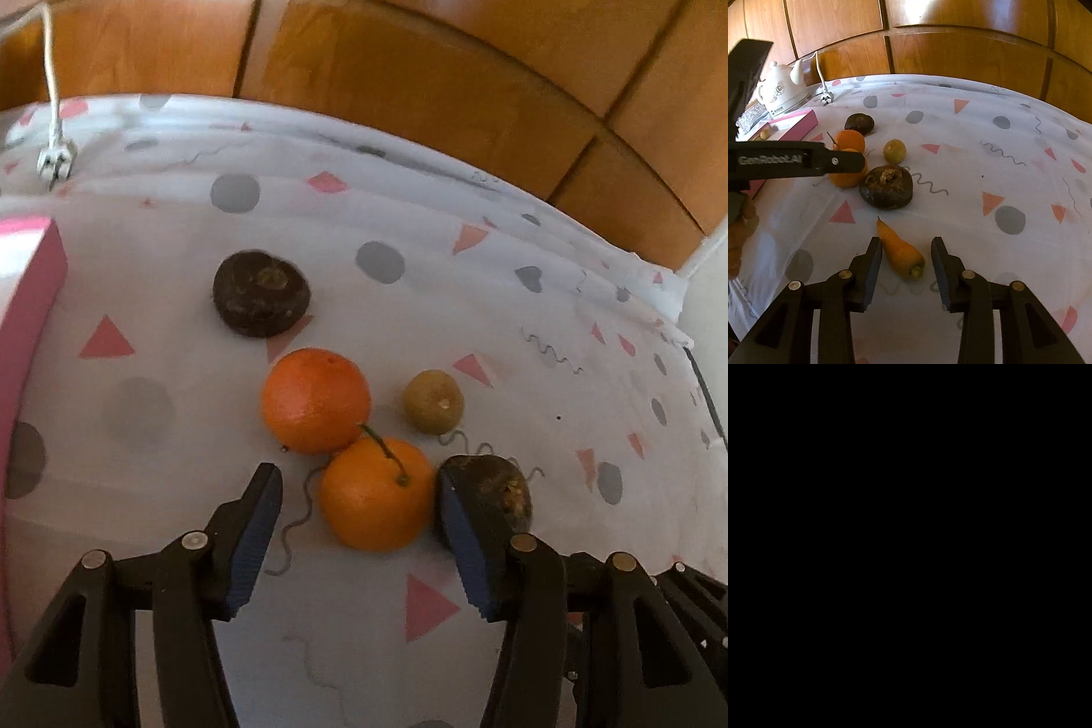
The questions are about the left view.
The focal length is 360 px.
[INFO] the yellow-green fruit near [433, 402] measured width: 28 mm.
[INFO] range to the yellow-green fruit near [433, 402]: 147 mm.
